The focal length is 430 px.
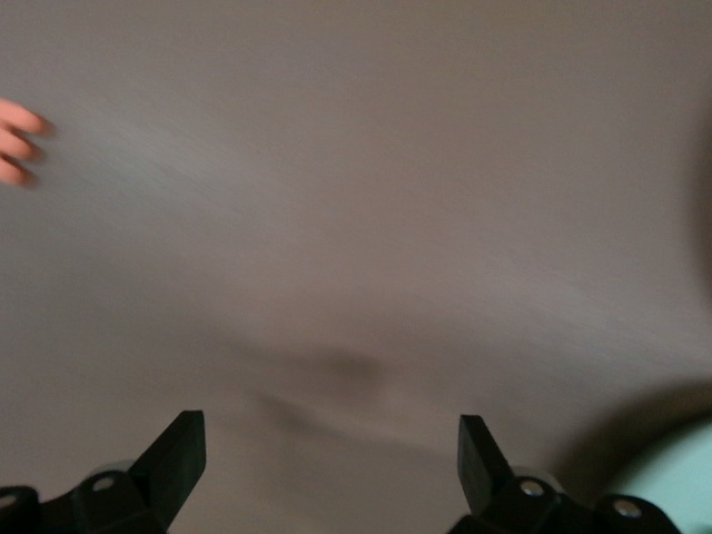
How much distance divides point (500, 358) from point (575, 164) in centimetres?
9.8

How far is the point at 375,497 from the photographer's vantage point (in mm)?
198

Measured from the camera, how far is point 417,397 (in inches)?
7.81

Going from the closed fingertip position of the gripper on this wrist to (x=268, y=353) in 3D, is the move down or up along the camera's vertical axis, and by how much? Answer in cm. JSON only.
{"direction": "up", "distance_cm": 2.6}

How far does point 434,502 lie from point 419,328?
0.268ft

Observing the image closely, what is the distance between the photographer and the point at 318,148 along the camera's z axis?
19.4cm

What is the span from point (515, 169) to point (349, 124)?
0.079m

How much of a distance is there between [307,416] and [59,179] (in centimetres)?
15.1

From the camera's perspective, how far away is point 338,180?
195mm

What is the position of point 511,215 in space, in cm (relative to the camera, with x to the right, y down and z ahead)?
(7.0, -2.6, 20.0)

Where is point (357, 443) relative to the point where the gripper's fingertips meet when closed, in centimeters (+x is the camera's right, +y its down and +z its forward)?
(0.9, 1.6, 3.3)

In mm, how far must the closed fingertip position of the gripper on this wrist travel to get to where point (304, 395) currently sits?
35

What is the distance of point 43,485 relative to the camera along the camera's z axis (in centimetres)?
18.8

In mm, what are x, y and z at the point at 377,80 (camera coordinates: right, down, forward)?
(8, -87, 195)

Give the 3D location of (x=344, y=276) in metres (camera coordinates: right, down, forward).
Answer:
(-0.007, 0.002, 0.195)

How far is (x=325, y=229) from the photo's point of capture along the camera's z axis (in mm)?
195

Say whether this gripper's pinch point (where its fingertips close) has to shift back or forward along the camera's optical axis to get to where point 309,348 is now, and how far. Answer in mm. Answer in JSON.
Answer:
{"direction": "forward", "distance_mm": 31}

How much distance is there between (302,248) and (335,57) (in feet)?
0.288

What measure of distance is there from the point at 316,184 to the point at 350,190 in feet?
0.052

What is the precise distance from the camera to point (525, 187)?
20.0 cm

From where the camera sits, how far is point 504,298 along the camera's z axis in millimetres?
200

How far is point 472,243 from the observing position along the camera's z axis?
0.653 ft
